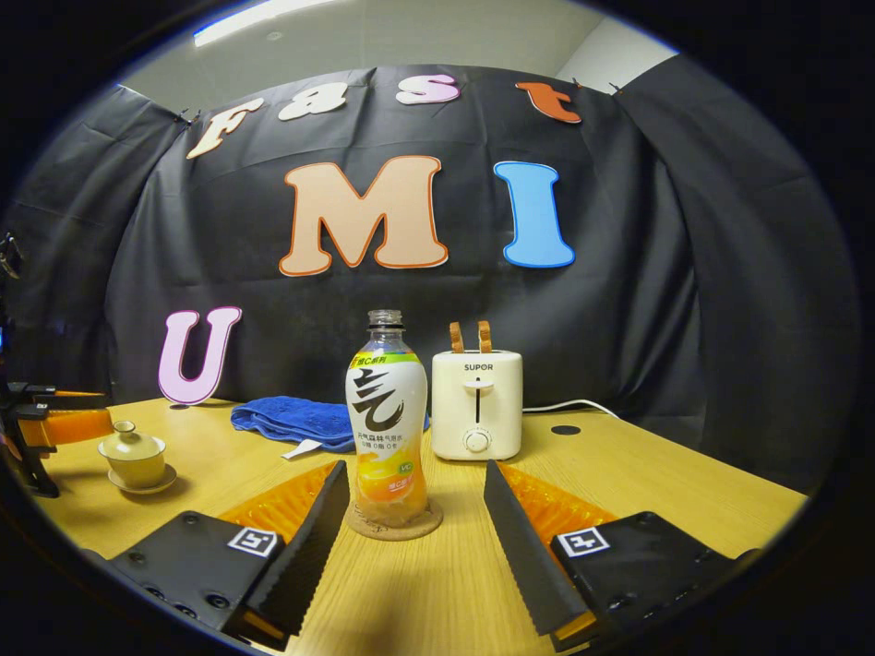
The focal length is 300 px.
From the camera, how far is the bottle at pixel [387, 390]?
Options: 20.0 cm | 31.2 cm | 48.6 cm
20.0 cm
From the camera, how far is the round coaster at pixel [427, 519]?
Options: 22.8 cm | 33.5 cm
22.8 cm
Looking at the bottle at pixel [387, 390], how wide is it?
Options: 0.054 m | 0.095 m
0.054 m
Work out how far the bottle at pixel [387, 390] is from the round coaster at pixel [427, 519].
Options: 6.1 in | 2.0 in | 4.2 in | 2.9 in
6.1 in
